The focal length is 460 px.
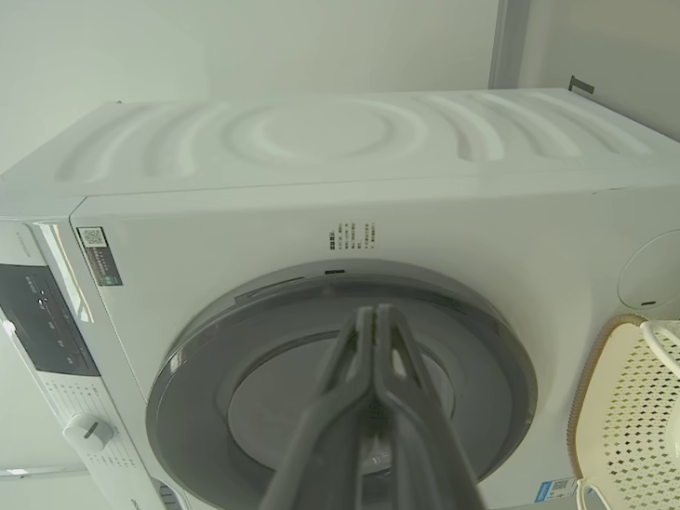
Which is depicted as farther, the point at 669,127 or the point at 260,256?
the point at 669,127

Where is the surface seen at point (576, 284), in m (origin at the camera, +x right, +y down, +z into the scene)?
(0.272, 0.034, 0.503)

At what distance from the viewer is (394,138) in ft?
1.841

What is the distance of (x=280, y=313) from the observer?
448 millimetres

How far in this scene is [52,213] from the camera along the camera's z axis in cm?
42.0

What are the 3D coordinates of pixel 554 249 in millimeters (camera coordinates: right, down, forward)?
(232, -5, 474)

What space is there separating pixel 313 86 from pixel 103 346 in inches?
27.93

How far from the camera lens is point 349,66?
3.230 ft

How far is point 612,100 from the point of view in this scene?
2.320 feet

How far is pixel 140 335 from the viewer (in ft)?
1.620

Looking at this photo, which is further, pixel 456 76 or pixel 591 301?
pixel 456 76

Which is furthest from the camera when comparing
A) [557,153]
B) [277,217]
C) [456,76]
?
[456,76]

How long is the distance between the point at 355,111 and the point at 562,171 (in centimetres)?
31.5

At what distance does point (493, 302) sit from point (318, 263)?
0.207 meters

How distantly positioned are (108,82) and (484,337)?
91.6 cm

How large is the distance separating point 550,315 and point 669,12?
452mm

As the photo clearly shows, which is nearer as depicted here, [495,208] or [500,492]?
[495,208]

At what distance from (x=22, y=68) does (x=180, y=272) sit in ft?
2.595

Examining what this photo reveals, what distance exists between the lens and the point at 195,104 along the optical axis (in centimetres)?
70.9

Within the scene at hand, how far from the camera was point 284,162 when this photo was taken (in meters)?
0.497

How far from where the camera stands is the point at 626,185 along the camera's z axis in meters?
0.442

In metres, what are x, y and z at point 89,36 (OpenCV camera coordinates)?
(-0.489, -0.428, 0.935)

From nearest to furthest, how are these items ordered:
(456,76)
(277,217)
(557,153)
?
(277,217) < (557,153) < (456,76)
